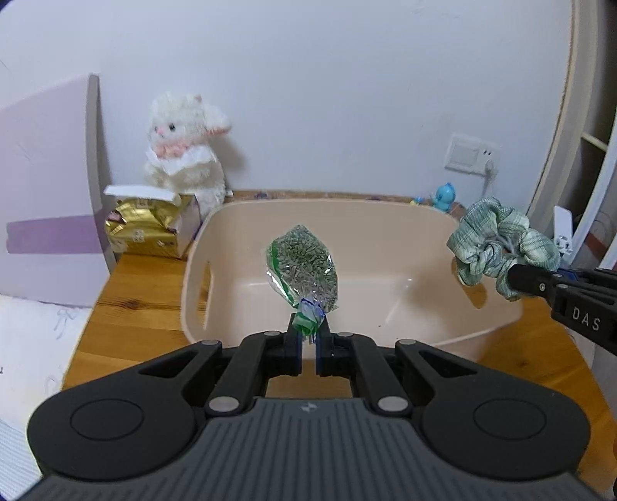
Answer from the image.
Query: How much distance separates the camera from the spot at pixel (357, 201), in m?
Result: Approximately 0.338 m
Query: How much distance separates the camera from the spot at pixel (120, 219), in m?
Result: Approximately 0.376 m
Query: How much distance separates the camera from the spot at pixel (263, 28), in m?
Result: Approximately 0.405 m
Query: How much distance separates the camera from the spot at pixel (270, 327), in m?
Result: Approximately 0.322 m
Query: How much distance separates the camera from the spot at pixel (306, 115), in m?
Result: Approximately 0.524 m
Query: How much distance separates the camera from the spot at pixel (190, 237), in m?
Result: Approximately 0.432 m
